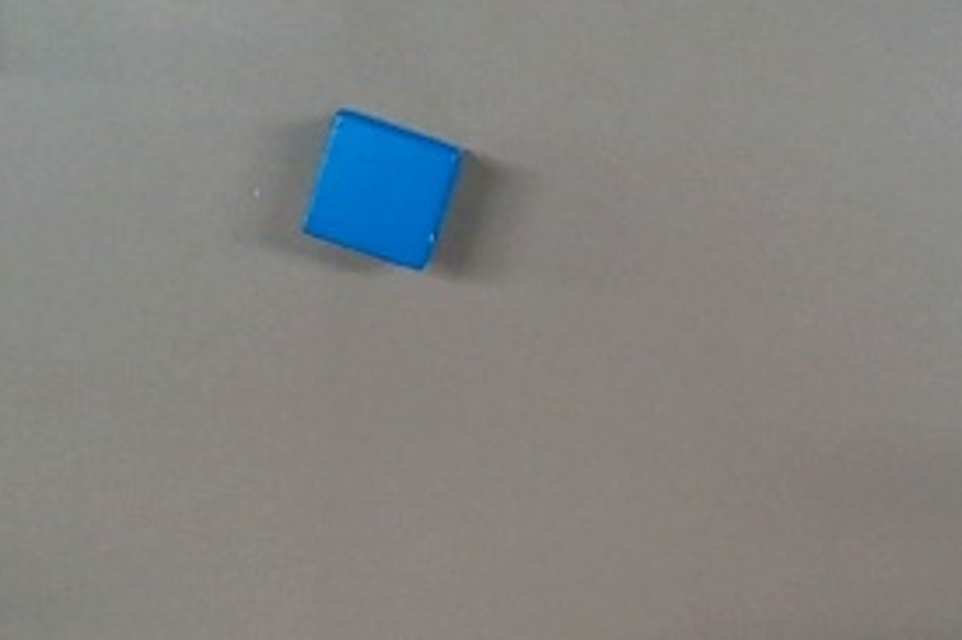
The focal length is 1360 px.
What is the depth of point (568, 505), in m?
0.602
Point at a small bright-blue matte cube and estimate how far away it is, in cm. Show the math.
Location: (386, 176)
Edges: (321, 169), (447, 211)
Size in the image = √((447 - 321)² + (211 - 169)²) = 133 px
Physical size ≈ 5.1 cm
Distance = focal length · physical size / size in the image = 1360 · 5.1 / 133 = 52.2 cm
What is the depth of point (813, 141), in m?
0.561
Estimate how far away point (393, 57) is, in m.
0.551
